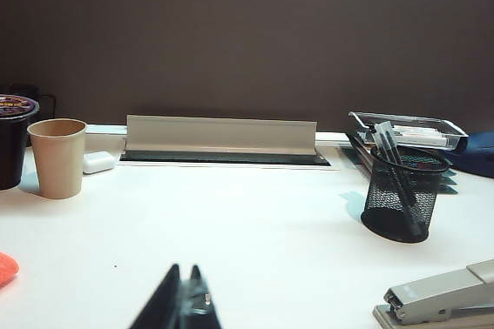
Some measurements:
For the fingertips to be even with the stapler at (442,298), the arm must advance 16.4cm.
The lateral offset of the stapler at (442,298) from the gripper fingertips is 19.8cm to the right.
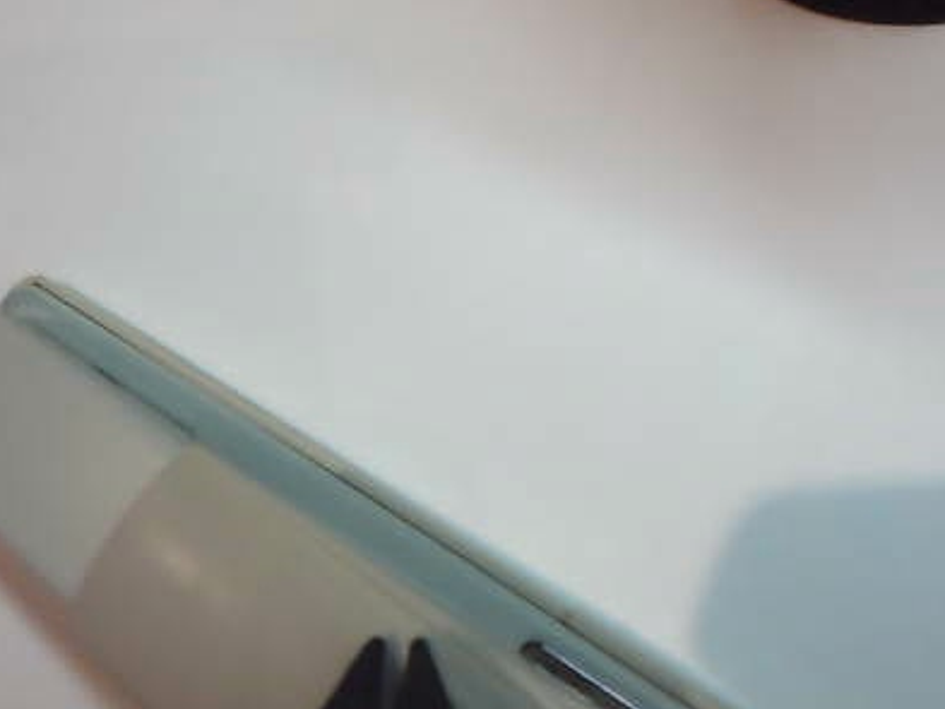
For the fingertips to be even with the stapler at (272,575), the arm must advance 1.9cm.
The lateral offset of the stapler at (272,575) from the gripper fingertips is 1.6cm to the left.
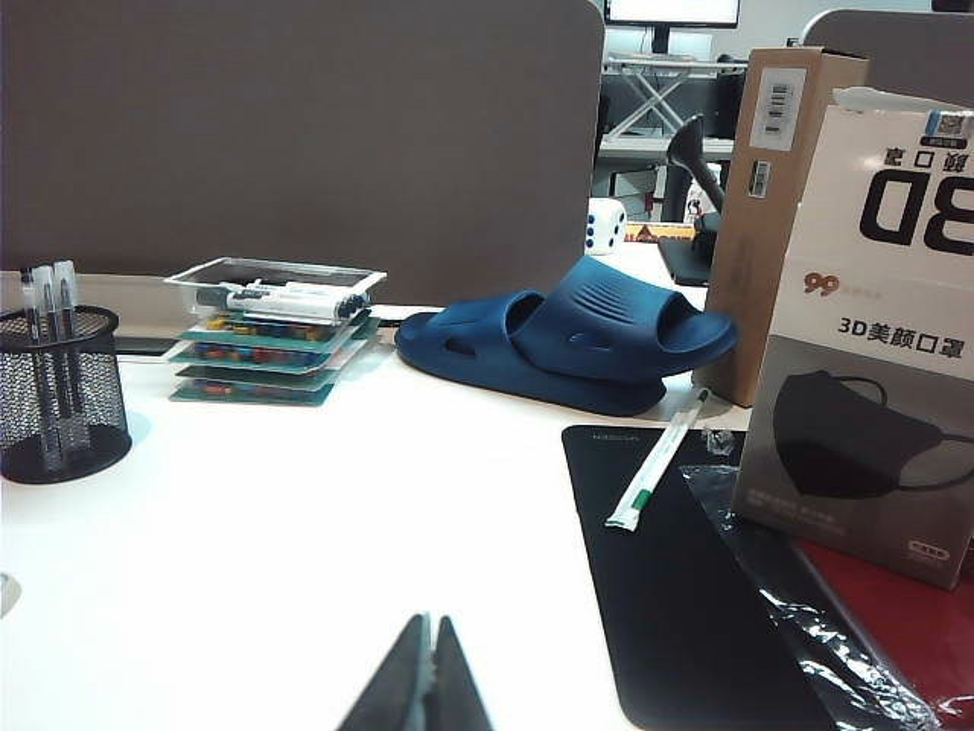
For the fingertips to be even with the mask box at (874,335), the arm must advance 25.9cm.
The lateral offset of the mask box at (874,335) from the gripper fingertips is 20.1cm to the right.
